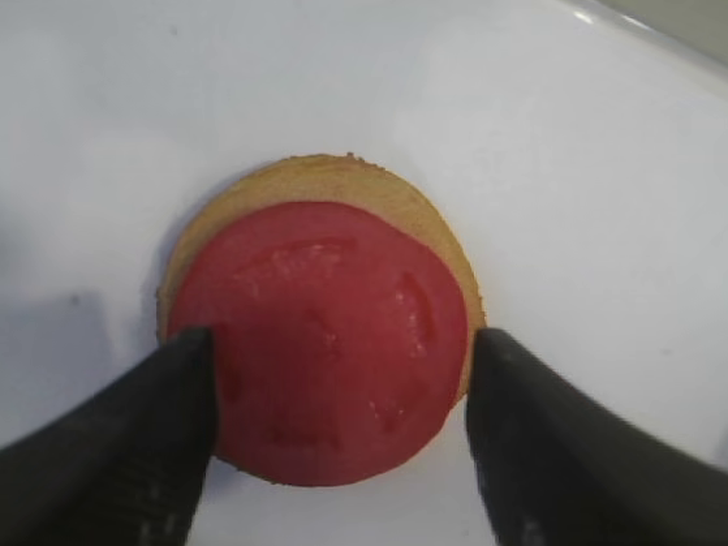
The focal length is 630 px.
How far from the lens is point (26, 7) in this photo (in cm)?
18.1

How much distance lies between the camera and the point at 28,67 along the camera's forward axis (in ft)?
0.600

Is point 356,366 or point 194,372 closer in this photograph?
point 194,372

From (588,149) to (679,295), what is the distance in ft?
0.191

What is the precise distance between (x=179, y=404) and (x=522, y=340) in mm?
139

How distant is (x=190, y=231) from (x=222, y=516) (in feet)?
0.307

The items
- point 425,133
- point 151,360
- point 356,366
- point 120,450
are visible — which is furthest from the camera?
point 425,133

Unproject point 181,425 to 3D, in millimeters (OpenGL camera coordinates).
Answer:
(-28, -24, -100)

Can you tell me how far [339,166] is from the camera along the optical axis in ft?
0.591

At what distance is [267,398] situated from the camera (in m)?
0.178

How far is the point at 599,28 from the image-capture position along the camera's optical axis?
203 mm

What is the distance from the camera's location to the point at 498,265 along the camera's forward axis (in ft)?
0.683

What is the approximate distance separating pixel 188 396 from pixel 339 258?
3.06 inches

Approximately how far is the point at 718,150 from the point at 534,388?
0.525 ft

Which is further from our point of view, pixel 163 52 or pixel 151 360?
pixel 163 52

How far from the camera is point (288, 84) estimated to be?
19.3cm

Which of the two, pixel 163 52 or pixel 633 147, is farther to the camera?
pixel 633 147

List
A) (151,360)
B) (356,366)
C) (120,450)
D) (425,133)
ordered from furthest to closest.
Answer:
(425,133), (356,366), (151,360), (120,450)

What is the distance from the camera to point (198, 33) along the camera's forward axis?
0.188 metres

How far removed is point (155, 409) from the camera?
0.291 ft

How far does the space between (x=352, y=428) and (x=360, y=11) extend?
12.5cm

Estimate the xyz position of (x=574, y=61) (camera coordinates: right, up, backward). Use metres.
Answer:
(0.067, 0.068, -0.203)

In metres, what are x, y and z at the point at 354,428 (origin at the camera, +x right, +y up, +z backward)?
(-0.003, -0.044, -0.181)
